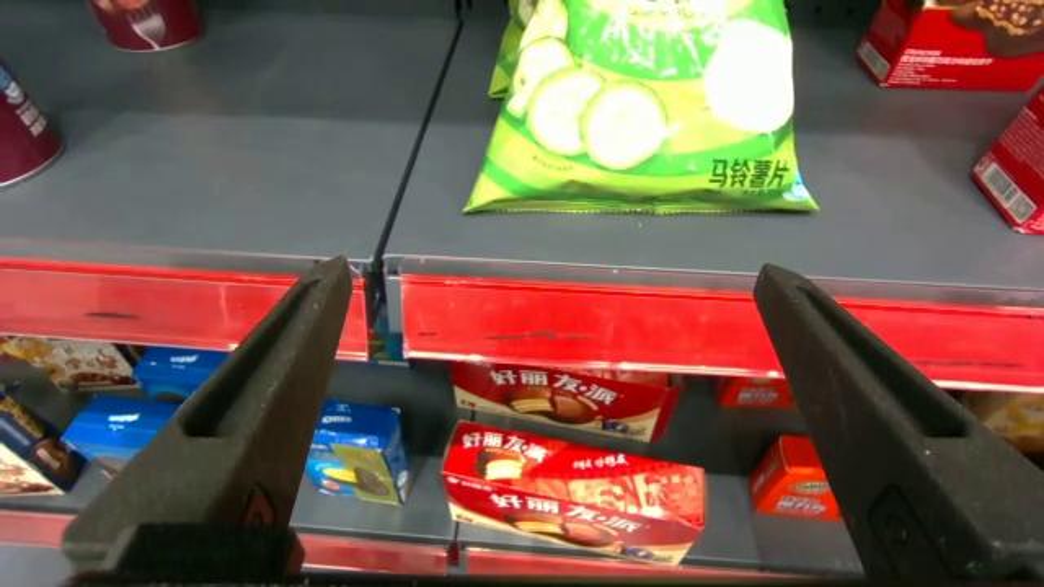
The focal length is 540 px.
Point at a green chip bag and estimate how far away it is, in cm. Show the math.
Location: (643, 127)
Edge pixels: (504, 106), (793, 106)
Apparent size = 793 - 504 = 289 px
True size ≈ 13.3 cm
Distance = focal length * true size / apparent size = 540 * 13.3 / 289 = 24.9 cm
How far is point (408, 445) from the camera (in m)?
0.631
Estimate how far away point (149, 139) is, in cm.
32.4
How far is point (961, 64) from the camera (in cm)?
34.4
